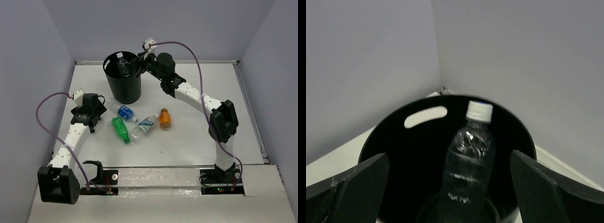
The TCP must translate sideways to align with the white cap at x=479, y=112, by 3.1 centimeters to the right.
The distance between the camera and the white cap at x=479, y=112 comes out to 25.1 centimeters.
